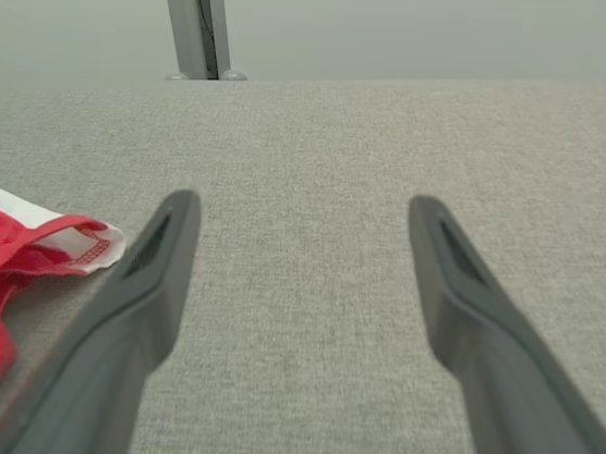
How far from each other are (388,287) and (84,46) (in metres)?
0.627

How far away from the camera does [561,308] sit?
0.703 feet

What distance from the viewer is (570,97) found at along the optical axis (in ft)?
1.211

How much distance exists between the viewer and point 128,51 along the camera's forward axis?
0.693m

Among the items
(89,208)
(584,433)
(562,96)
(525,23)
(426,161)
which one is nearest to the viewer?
(584,433)

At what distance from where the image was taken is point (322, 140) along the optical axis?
31.9 centimetres

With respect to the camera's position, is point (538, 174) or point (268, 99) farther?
point (268, 99)

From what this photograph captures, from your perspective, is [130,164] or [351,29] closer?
[130,164]

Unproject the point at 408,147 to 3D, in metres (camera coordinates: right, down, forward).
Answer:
(0.062, -0.048, 0.311)

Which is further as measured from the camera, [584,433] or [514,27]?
[514,27]

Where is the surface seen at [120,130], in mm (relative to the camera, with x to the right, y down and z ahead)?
(-117, -63, 337)

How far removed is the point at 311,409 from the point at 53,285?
0.123 metres

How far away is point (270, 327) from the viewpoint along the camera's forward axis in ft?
0.691

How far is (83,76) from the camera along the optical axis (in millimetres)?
717

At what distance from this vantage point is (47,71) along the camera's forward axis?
71.2 cm

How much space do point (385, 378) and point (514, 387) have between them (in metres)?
0.128

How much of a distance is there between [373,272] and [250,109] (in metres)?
0.176

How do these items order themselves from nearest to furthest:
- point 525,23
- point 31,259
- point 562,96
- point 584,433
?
point 584,433 → point 31,259 → point 562,96 → point 525,23

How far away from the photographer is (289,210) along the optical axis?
0.871 ft

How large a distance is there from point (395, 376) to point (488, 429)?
12.5 centimetres

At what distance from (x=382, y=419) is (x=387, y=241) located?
0.088m

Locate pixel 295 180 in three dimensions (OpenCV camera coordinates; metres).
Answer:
(-0.004, -0.026, 0.286)

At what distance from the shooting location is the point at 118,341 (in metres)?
0.076
